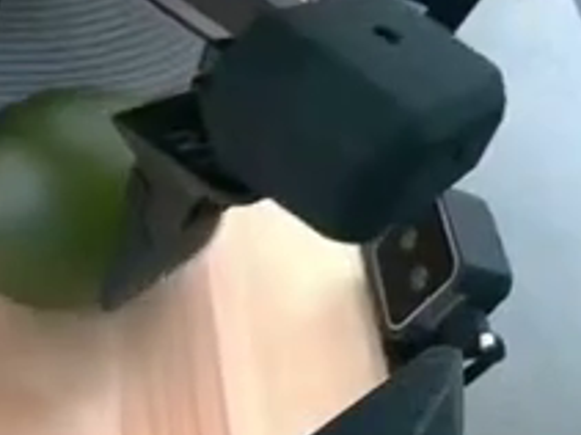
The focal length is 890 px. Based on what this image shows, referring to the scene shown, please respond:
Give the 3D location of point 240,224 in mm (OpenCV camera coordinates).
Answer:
(-18, 3, 388)

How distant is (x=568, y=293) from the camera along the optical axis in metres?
2.032

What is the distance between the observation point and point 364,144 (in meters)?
0.158

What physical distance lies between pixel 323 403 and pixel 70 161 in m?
0.139

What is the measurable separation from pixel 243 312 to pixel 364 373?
54mm

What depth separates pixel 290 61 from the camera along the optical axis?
0.166m

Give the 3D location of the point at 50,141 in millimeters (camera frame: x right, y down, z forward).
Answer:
(-62, -20, 266)

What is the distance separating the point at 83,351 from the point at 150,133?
0.514ft

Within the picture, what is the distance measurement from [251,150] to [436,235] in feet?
0.590

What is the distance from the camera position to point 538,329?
1.903 m

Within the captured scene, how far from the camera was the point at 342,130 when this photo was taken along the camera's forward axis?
16.0 centimetres

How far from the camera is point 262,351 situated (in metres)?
0.352

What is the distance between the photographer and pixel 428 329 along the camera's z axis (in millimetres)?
339

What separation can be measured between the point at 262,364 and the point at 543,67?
2505 millimetres

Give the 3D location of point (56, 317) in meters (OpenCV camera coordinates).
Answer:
(-0.076, 0.034, 0.332)

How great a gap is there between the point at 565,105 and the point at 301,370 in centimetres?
241.2

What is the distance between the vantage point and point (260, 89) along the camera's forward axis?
16.8 cm

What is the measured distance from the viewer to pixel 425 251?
1.128ft
